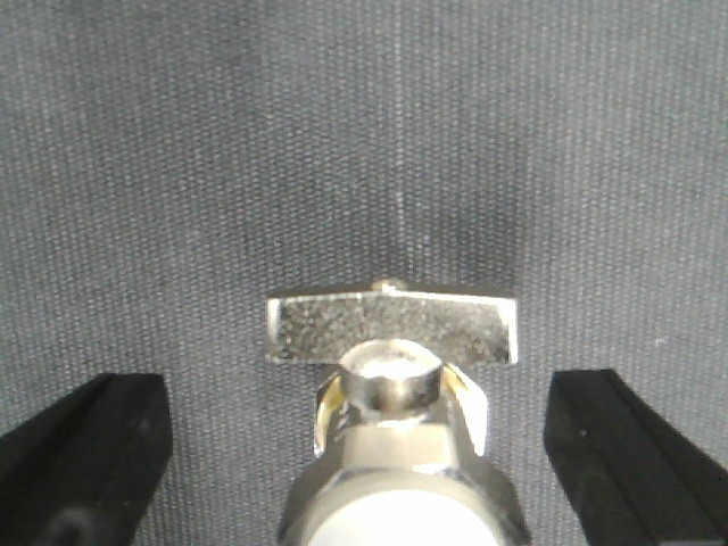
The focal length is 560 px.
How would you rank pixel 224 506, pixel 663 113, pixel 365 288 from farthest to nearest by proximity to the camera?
pixel 224 506 > pixel 663 113 > pixel 365 288

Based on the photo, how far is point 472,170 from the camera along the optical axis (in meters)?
0.141

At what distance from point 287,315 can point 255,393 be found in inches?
1.86

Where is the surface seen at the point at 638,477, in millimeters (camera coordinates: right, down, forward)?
(40, 32, 78)

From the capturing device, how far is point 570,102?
0.137m

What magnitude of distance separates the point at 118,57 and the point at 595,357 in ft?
0.487

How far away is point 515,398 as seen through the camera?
148 mm

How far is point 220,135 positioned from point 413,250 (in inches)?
2.33

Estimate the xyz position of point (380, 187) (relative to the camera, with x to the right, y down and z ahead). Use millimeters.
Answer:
(7, -16, 143)

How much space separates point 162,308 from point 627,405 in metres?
0.116

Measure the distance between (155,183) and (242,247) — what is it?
0.098 ft

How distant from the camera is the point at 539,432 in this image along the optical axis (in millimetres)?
150

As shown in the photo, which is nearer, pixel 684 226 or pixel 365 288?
pixel 365 288

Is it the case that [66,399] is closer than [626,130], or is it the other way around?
[66,399]

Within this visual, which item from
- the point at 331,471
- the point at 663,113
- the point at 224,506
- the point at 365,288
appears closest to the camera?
the point at 331,471

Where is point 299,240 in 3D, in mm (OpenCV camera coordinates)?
(-13, -2, 142)

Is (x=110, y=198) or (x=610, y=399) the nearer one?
(x=610, y=399)

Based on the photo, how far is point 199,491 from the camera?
152mm

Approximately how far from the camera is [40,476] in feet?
0.259

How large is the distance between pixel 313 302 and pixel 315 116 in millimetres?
56

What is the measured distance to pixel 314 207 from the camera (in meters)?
0.143

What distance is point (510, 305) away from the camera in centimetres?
11.5

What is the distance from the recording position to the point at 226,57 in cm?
14.4
